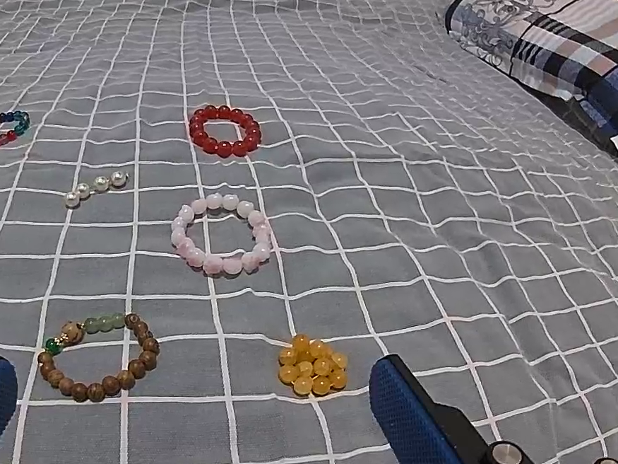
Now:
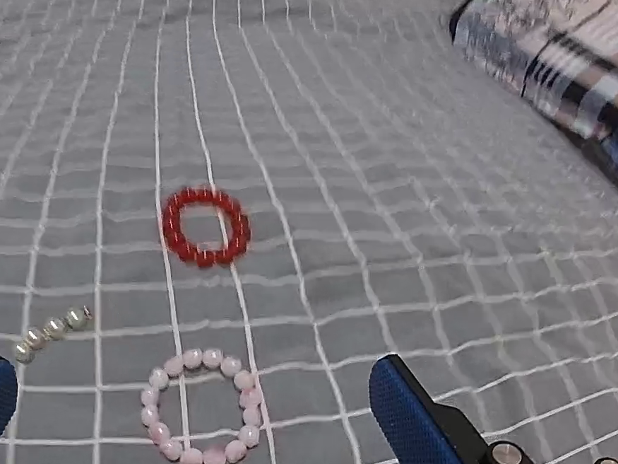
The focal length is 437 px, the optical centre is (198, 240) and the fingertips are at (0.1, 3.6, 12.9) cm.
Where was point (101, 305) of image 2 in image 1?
[139, 173]
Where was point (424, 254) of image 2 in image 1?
[406, 155]
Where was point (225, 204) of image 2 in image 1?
[241, 118]
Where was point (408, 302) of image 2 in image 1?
[394, 186]
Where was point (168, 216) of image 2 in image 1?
[194, 122]
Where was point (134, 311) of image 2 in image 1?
[166, 176]
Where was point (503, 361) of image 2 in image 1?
[482, 234]
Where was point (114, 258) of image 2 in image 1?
[149, 145]
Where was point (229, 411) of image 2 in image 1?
[244, 240]
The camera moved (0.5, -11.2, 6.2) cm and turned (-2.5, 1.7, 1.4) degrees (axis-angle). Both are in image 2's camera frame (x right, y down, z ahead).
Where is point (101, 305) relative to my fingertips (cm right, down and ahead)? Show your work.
In image 1: (139, 173)
Lens distortion: small
Corrected for the turn = (139, 173) rotated by (2.5, -1.7, -1.4) degrees = (123, 155)
Shift in y = 155 - 305 = -150 px
Pixels from centre = 155 - 240 = -85 px
Depth = (focal length * move down - pixels from centre * move ahead) / shift = (437 * (-11.2) - (-85) * 6.2) / (-150) = (-4894.4 - (-527)) / (-150) = -4367.4 / (-150) = 29.1 cm
Right of the camera ~ -6.6 cm
Down from the camera ~ 4.4 cm
From the fingertips = (right, down, depth) - fingertips = (-6.6, 4.4, 29.1) - (0.1, 3.6, 12.9) = (-6.7, 0.8, 16.2) cm
Would closing now pinch that exact spot? no
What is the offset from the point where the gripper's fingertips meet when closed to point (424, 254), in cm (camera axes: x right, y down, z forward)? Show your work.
In image 1: (406, 155)
Lens distortion: too large to triangulate
Depth ~ 31.6 cm
Right of the camera ~ 18.1 cm
Down from the camera ~ 1.1 cm
From the fingertips = (right, down, depth) - fingertips = (18.1, 1.1, 31.6) - (0.1, 3.6, 12.9) = (18.0, -2.5, 18.7) cm
Would closing now pinch that exact spot? no
